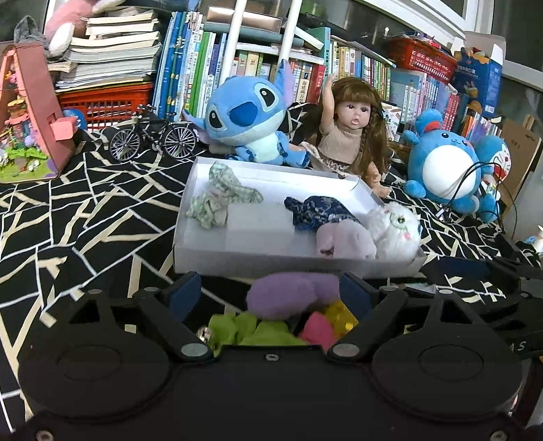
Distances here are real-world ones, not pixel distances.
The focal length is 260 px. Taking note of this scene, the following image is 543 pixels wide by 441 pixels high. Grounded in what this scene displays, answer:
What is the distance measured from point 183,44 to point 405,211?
1.590 feet

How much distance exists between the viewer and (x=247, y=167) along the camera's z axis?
16.76 inches

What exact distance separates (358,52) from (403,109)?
0.197 meters

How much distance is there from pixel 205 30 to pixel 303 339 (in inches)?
21.72

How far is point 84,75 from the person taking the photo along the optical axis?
34.3 cm

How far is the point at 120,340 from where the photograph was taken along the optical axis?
0.055 meters

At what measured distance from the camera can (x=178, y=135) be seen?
0.462 metres

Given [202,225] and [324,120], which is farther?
[324,120]

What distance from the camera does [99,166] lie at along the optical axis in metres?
0.391

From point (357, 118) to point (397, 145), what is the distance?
0.816 ft

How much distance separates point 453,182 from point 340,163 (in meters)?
0.283

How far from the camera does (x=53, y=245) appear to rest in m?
0.214

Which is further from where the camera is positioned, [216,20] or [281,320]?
[216,20]

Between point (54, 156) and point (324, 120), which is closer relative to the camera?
point (54, 156)

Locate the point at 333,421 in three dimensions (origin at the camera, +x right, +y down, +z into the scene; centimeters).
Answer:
(1.2, 3.8, 3.7)

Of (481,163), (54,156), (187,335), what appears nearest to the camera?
(187,335)

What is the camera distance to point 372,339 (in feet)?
0.204

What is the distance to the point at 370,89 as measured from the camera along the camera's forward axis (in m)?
0.437

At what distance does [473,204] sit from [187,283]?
673 millimetres

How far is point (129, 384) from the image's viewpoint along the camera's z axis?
0.042 metres

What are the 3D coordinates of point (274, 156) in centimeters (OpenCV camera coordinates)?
(0.6, -11.7, 46.5)

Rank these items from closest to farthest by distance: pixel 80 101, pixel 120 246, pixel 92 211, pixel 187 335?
pixel 187 335 < pixel 120 246 < pixel 92 211 < pixel 80 101

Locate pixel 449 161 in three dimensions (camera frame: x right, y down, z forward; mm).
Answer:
(413, -135, 487)
